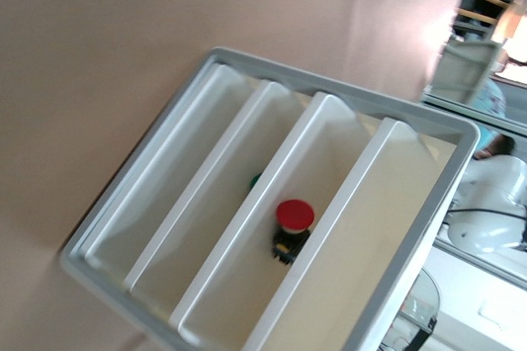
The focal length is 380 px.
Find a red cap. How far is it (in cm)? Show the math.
Position in the image: (296, 215)
Opposite edges: (276, 215), (313, 215)
Apparent span = 313 - 276 = 37 px
True span: about 3.8 cm
Distance from the camera = focal length * true span / apparent span = 380 * 3.8 / 37 = 39.0 cm
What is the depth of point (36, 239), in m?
0.359
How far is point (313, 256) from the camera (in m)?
0.308
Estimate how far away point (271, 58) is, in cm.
52.7
